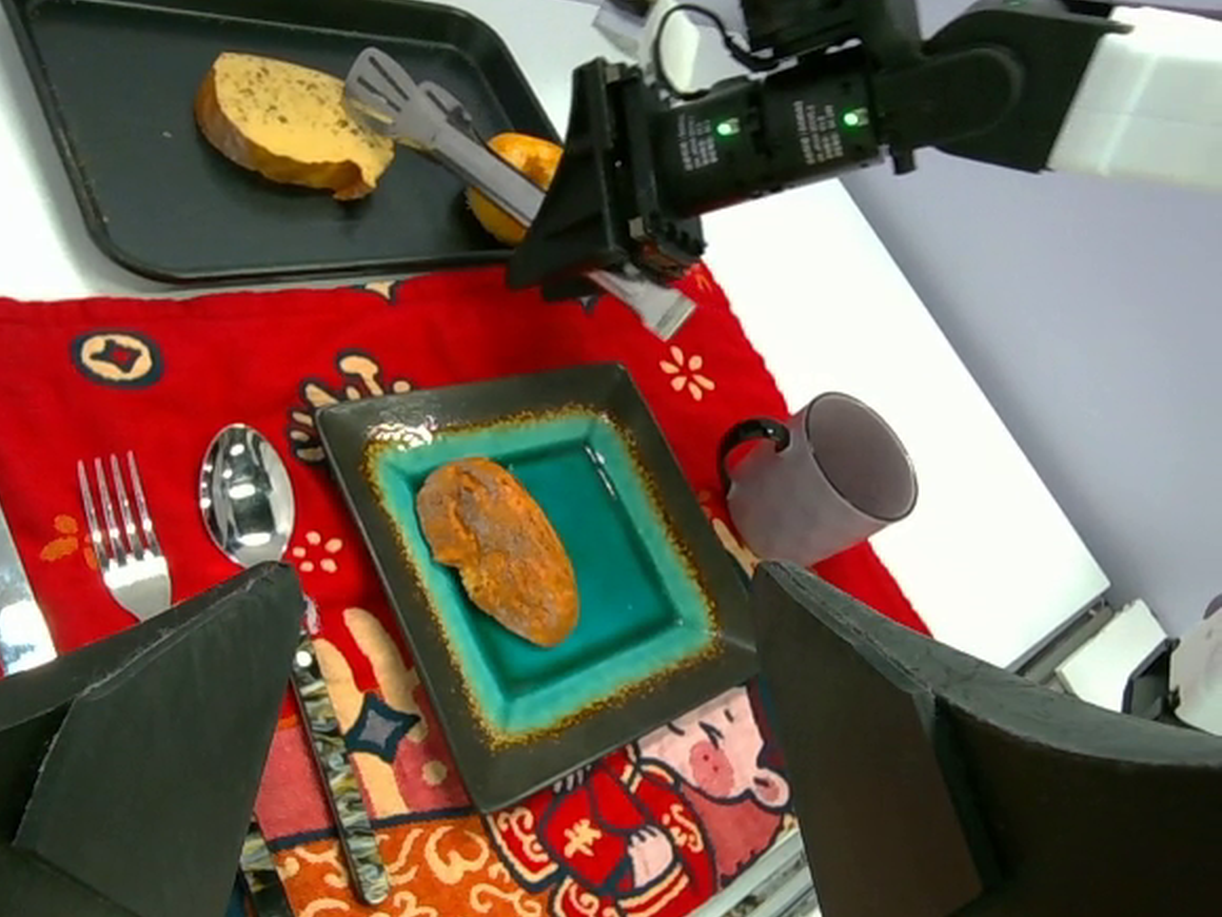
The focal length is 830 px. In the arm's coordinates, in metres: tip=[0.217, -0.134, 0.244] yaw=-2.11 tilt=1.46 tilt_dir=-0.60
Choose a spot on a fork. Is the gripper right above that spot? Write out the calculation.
Fork: pixel (133, 568)
Going straight down, the gripper lands at: (269, 804)
Gap right in the image ≈ -0.070 m
Gap up in the image ≈ 0.086 m
Image right, in the arm's axes = (cos(yaw), sin(yaw)) = (cos(-2.11), sin(-2.11)) = (-0.513, -0.858)
Image up, in the arm's axes = (-sin(yaw), cos(yaw)) = (0.858, -0.513)
Move = gap right × image right + gap up × image up = -0.070 × (-0.513, -0.858) + 0.086 × (0.858, -0.513) = (0.110, 0.016) m
Target = tip + move = (0.217, -0.134) + (0.110, 0.016) = (0.327, -0.118) m
Distance to move = √(0.110² + 0.016²) = 0.111 m
Lined up (within 0.02 m)? 0.111 ≥ 0.02, so no
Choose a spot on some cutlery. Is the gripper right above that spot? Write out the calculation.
Cutlery: pixel (245, 496)
Going straight down, the gripper lands at: (269, 804)
Gap right in the image ≈ -0.034 m
Gap up in the image ≈ 0.124 m
Image right, in the arm's axes = (cos(yaw), sin(yaw)) = (cos(-2.11), sin(-2.11)) = (-0.513, -0.858)
Image up, in the arm's axes = (-sin(yaw), cos(yaw)) = (0.858, -0.513)
Move = gap right × image right + gap up × image up = -0.034 × (-0.513, -0.858) + 0.124 × (0.858, -0.513) = (0.124, -0.034) m
Target = tip + move = (0.217, -0.134) + (0.124, -0.034) = (0.341, -0.168) m
Distance to move = √(0.124² + (-0.034)²) = 0.129 m
Lined up (within 0.02 m)? 0.129 ≥ 0.02, so no
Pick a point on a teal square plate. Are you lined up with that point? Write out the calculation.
Teal square plate: pixel (662, 637)
Going straight down, the gripper lands at: (269, 804)
Gap right in the image ≈ 0.192 m
Gap up in the image ≈ 0.102 m
Image right, in the arm's axes = (cos(yaw), sin(yaw)) = (cos(-2.11), sin(-2.11)) = (-0.513, -0.858)
Image up, in the arm's axes = (-sin(yaw), cos(yaw)) = (0.858, -0.513)
Move = gap right × image right + gap up × image up = 0.192 × (-0.513, -0.858) + 0.102 × (0.858, -0.513) = (-0.011, -0.217) m
Target = tip + move = (0.217, -0.134) + (-0.011, -0.217) = (0.206, -0.351) m
Distance to move = √((-0.011)² + (-0.217)²) = 0.217 m
Lined up (within 0.02 m)? 0.217 ≥ 0.02, so no
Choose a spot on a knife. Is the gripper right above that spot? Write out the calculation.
Knife: pixel (15, 622)
Going straight down, the gripper lands at: (269, 804)
Gap right in the image ≈ -0.104 m
Gap up in the image ≈ 0.055 m
Image right, in the arm's axes = (cos(yaw), sin(yaw)) = (cos(-2.11), sin(-2.11)) = (-0.513, -0.858)
Image up, in the arm's axes = (-sin(yaw), cos(yaw)) = (0.858, -0.513)
Move = gap right × image right + gap up × image up = -0.104 × (-0.513, -0.858) + 0.055 × (0.858, -0.513) = (0.101, 0.061) m
Target = tip + move = (0.217, -0.134) + (0.101, 0.061) = (0.318, -0.073) m
Distance to move = √(0.101² + 0.061²) = 0.118 m
Lined up (within 0.02 m)? 0.118 ≥ 0.02, so no
